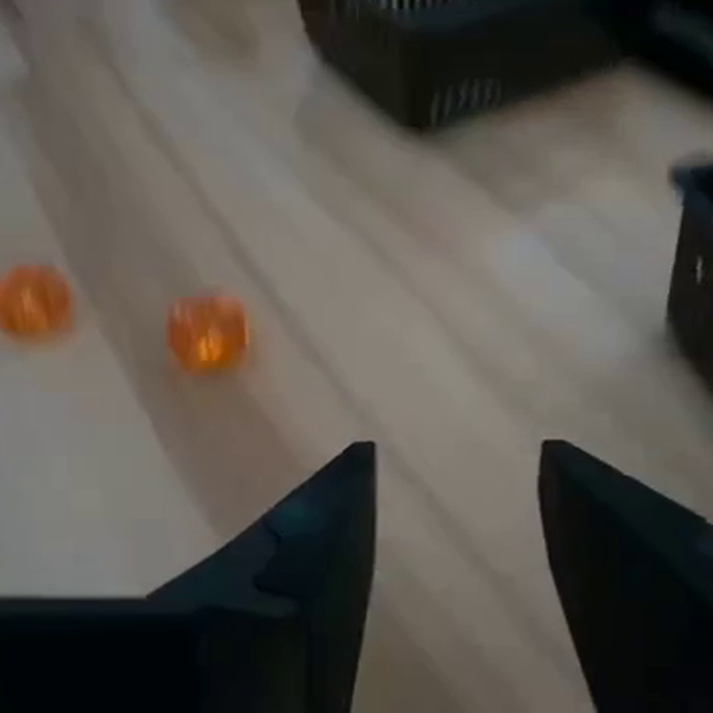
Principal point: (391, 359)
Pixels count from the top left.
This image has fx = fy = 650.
Input: Where would the orange pumpkin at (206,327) be in the camera's coordinate system (x right, y down, z forward)? Give x, y, z in centimetres.
Output: [-5.5, -0.9, 18.7]
